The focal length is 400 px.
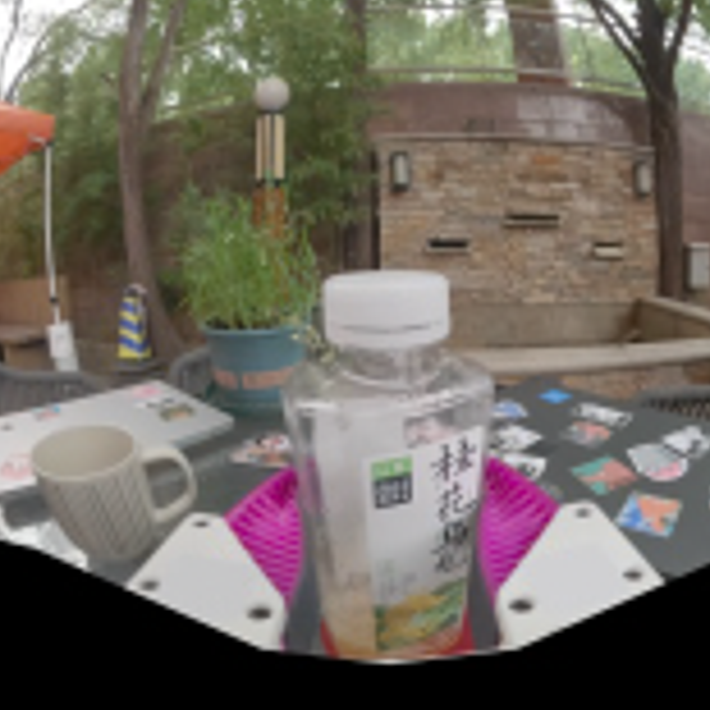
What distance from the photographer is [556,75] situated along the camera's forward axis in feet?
8.387

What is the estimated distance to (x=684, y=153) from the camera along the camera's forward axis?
2.537 m

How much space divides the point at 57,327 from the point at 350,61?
2813 millimetres

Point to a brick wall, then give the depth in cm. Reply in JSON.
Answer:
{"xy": [519, 203], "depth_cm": 290.0}

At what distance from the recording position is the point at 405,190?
9.911ft

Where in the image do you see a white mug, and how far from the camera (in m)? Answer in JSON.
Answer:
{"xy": [103, 492], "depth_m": 0.196}

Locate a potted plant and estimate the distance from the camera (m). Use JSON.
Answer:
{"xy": [245, 286], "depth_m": 0.468}

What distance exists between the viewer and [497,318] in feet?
10.331

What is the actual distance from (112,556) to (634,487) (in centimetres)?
37.9

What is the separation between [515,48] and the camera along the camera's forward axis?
251.8 cm

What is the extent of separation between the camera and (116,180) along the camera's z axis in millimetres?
2673

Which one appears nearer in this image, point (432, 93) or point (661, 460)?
point (661, 460)

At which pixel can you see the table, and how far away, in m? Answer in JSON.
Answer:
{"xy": [611, 432], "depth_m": 0.326}

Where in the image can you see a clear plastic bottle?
[391, 460]

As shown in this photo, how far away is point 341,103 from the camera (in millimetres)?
2363

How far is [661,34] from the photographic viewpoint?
5.911ft

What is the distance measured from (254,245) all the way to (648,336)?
3.395 m

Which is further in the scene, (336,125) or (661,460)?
(336,125)

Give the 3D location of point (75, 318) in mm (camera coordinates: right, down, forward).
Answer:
(-2946, -259, 3413)

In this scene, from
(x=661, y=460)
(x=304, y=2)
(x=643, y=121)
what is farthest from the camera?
(x=643, y=121)

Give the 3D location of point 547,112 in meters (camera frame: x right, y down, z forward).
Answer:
(1.645, -2.062, 2.692)

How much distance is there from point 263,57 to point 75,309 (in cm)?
302.9
